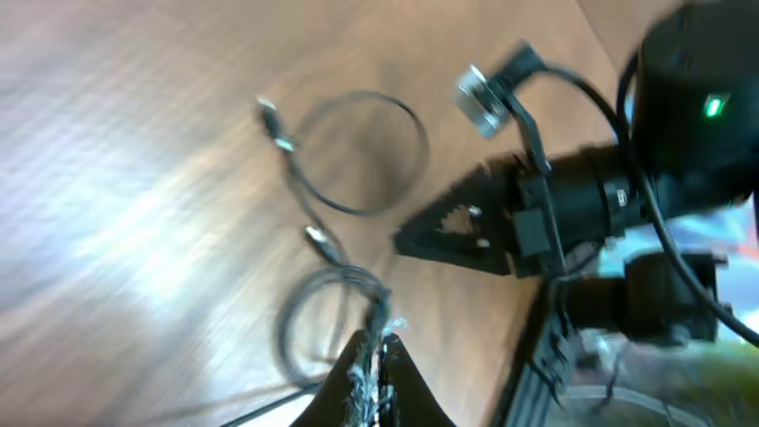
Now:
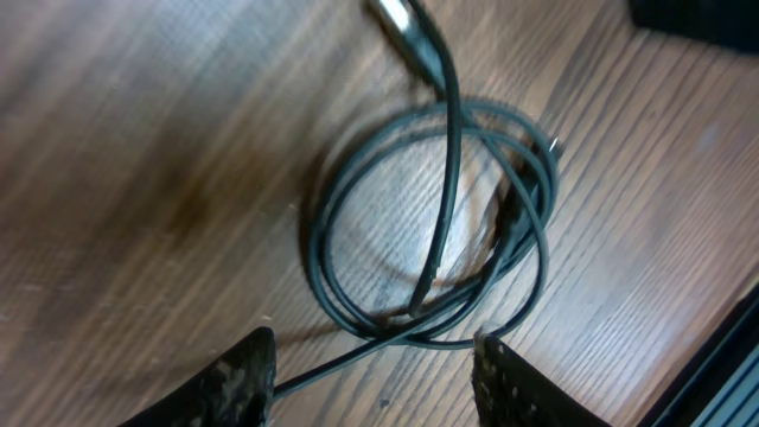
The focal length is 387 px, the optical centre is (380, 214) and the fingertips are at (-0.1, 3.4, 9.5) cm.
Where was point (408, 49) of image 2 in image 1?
[322, 249]
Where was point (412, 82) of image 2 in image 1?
[323, 260]
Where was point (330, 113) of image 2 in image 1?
[289, 272]
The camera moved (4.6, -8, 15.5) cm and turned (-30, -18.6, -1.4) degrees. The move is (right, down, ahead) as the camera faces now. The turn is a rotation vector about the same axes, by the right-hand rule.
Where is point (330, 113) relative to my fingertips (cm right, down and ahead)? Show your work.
Match in image 1: (289, 272)
Lens distortion: small
Without the rotation = (289, 272) rotated by (30, 18.6, 1.4) degrees = (419, 60)
Parallax in x = 419 − 330 = 89 px
Pixels from centre = 419 − 380 = 39 px
Depth = (focal length × move right − pixels from centre × move ahead) / parallax = (387 × 4.6 − 39 × 15.5) / 89 = (1780.2 − 604.5) / 89 = 1175.7 / 89 = 13.2 cm
Right of the camera = (x − centre x) × depth / focal length = (330 − 380) × 13.2 / 387 = -1.7 cm
Down from the camera = (y − centre y) × depth / focal length = (113 − 214) × 13.2 / 387 = -3.4 cm
From the fingertips = (right, down, depth) − fingertips = (-1.7, -3.4, 13.2) − (-0.1, 3.4, 9.5) = (-1.6, -6.8, 3.7) cm
Between the fingers? no
